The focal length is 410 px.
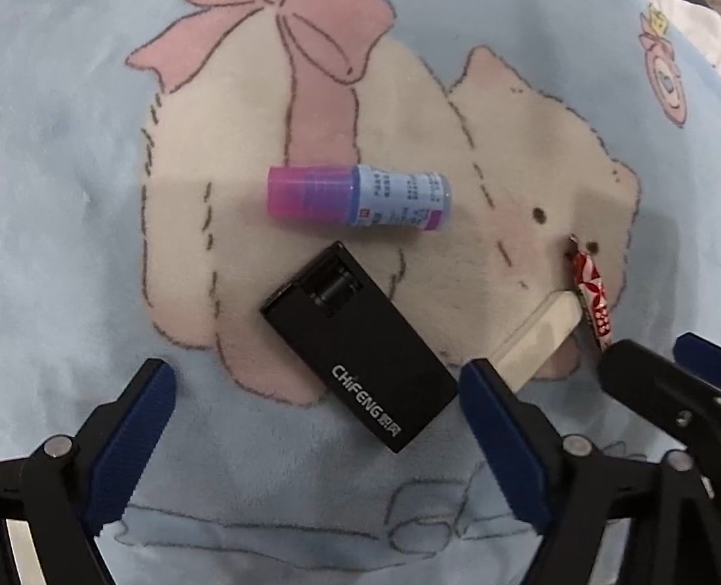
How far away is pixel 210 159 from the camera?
117 mm

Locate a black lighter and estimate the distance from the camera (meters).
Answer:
(360, 347), 0.123 meters

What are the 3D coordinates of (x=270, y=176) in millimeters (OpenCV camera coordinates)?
(-26, -34, 112)

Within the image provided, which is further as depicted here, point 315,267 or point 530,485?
point 315,267

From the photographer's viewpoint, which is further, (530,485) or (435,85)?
(435,85)

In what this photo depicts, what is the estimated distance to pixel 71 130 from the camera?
0.10m

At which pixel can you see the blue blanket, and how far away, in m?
(0, 186), 0.093 m

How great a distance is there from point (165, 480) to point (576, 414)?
0.17 meters

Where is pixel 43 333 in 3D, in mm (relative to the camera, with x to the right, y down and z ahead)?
(-102, 17, 101)

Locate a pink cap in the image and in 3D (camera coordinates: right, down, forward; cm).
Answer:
(311, 195), at (-1.4, -2.8, 11.4)

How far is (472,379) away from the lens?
112 millimetres

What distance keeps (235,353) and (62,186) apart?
81mm

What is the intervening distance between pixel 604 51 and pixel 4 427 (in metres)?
0.33

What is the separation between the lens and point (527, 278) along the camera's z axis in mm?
150

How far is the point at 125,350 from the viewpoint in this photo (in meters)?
0.11

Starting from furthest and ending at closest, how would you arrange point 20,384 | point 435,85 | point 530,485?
1. point 435,85
2. point 20,384
3. point 530,485

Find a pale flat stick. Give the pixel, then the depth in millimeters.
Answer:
(537, 337), 142 millimeters

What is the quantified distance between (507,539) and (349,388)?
0.383ft

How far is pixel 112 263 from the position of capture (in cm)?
10.8

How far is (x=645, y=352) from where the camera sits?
0.10 m

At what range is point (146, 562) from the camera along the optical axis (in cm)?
11.1
